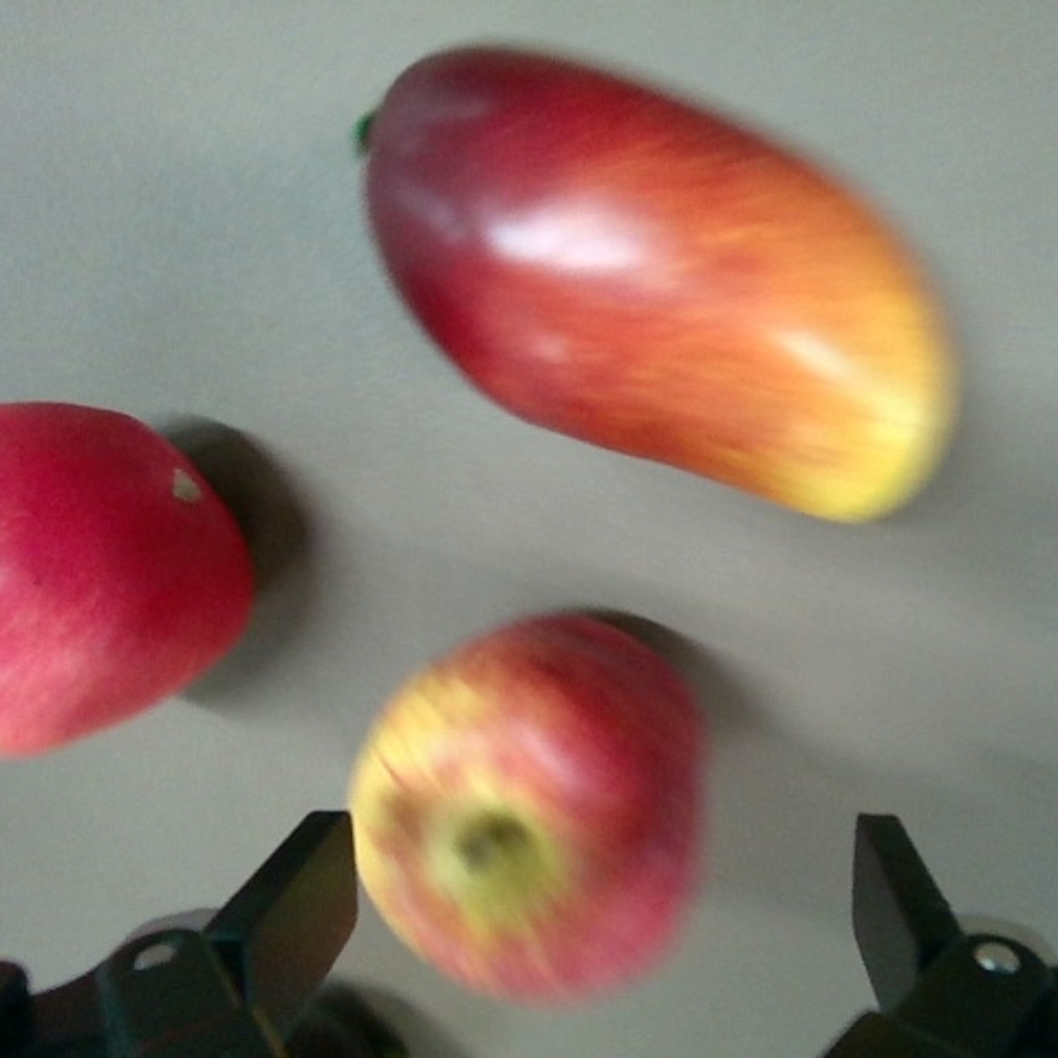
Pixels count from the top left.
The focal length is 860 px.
Any idea how wide the apple is?
Options: 67 mm | 122 mm
67 mm
Who's farther from the camera here, the mango or the plain red fruit?
Options: the plain red fruit | the mango
the plain red fruit
